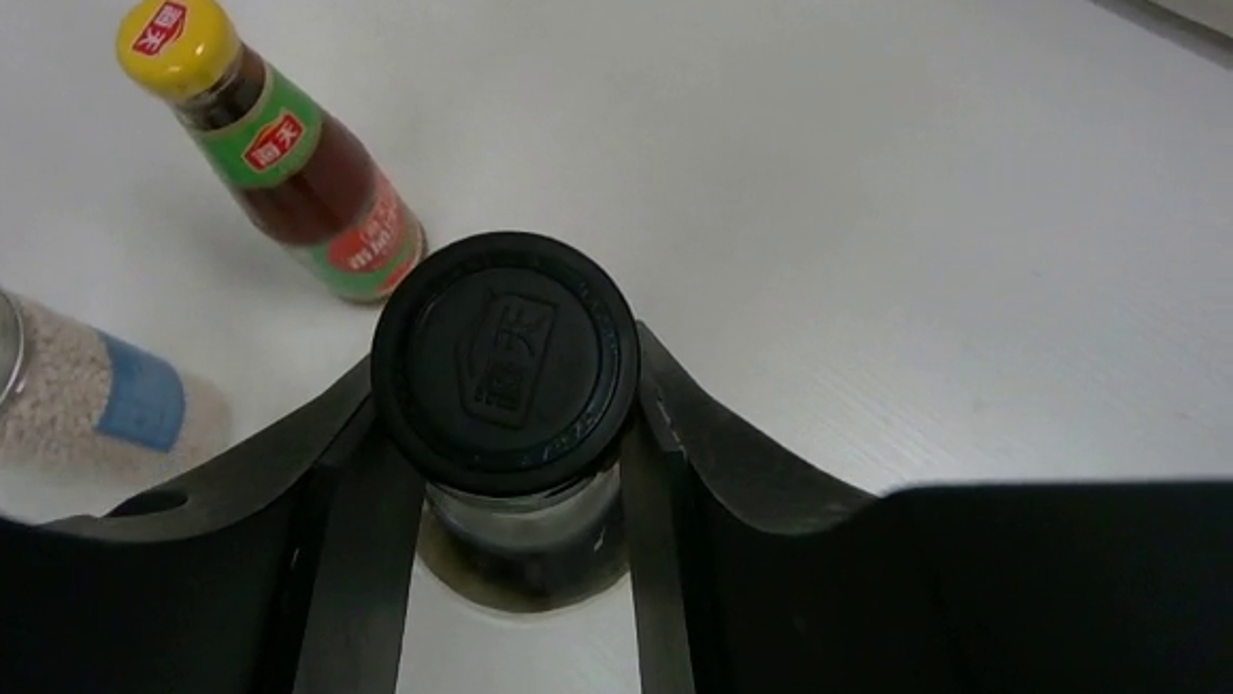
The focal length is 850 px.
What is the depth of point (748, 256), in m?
0.389
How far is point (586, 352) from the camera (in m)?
0.096
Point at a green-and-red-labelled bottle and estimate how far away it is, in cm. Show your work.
Pixel: (303, 177)
Edge pixels: (228, 184), (312, 100)
Size in pixels = √((312 - 228)² + (184 - 100)²) = 119 px
True size ≈ 4.1 cm
Depth = focal length × true size / size in pixels = 850 × 4.1 / 119 = 29.3 cm
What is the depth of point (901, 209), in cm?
38.8
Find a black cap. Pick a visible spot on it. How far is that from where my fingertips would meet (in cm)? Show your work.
Where the fingertips would meet: at (526, 340), depth ≈ 14.9 cm
Black cap: at (505, 358), depth ≈ 9.6 cm
Forward = object depth - fingertip depth = 9.6 - 14.9 = -5.3 cm
Right of the fingertips ≈ 0.0 cm
Down from the fingertips ≈ -0.5 cm
Total distance = √(forward² + right² + down²) = √((-5.3)² + 0.0² + (-0.5)²) = 5.3 cm
